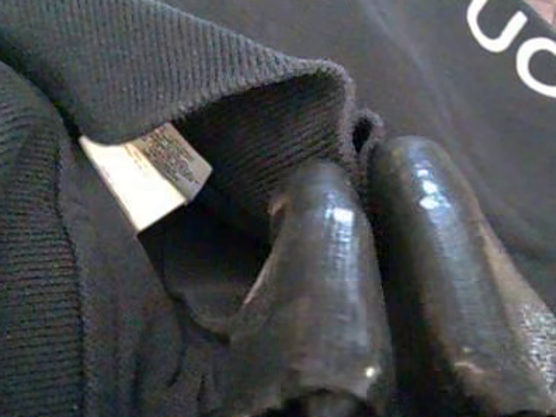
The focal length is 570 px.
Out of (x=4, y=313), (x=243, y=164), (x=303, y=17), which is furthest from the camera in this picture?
(x=303, y=17)

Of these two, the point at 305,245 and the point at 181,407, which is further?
the point at 181,407

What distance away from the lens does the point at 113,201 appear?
3.76 inches

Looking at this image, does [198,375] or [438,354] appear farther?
[198,375]

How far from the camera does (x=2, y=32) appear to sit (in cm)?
9.0

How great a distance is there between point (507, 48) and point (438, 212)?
195 mm

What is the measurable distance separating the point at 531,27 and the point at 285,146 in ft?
0.647

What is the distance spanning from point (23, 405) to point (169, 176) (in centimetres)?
4.4

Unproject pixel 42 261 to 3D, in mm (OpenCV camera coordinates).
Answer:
(-34, 8, 82)

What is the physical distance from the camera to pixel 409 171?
0.076 meters

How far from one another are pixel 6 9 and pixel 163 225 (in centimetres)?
4.5

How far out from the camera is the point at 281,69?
0.083 metres

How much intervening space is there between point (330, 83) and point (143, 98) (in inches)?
1.13

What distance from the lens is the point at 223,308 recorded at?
4.07 inches

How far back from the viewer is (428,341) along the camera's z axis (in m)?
0.057

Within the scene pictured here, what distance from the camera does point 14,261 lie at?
80 millimetres

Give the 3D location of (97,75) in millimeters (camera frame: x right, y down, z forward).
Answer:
(-28, -21, 89)

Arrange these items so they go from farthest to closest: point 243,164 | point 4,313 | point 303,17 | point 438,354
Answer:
point 303,17
point 243,164
point 4,313
point 438,354

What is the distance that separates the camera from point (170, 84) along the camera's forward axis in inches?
3.39

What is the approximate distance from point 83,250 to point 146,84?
0.088 feet

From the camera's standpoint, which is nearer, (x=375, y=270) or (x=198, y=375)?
(x=375, y=270)

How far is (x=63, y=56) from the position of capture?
0.294 ft

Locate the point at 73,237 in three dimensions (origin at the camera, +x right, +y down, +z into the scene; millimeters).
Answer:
(-31, 4, 86)
